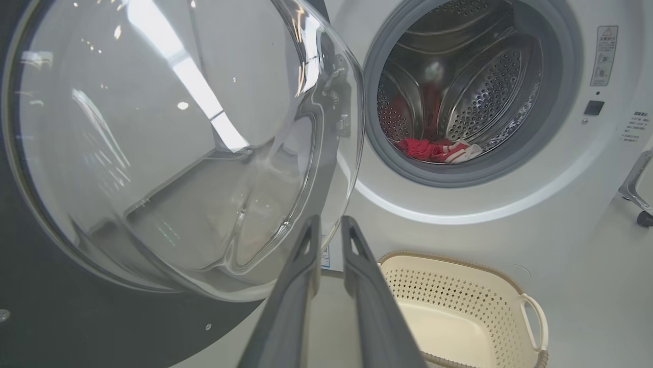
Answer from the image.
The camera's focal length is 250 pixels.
### How much is the distance from the point at [596, 146] to the point at [552, 95] (cm)? Return JSON.
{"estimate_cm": 10.9}

### Tell me the distance between the camera and the point at [469, 253]. Measure in cm. Return JSON.
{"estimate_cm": 53.0}

### Which is at a greater distance from the camera, the point at [541, 56] or the point at [456, 102]? Return JSON.
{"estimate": "point at [456, 102]"}

### Could you tell me how far apart the point at [469, 253] and the point at [546, 257] really are (cm)? Return JSON.
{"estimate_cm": 14.5}

### Is the point at [546, 257] or is the point at [596, 146] the farther one from the camera? Return JSON.
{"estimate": "point at [546, 257]"}

### Is the point at [552, 95] less than 23 centimetres away from where the picture was taken? Return JSON.
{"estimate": false}

### Can you tell how far the point at [580, 177] is from the camera (cm)? Return JSON.
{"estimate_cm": 38.5}

### Roughly how far is the point at [541, 56] from the point at [580, 177] in the actual scene (cm)? Return JSON.
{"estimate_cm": 20.1}

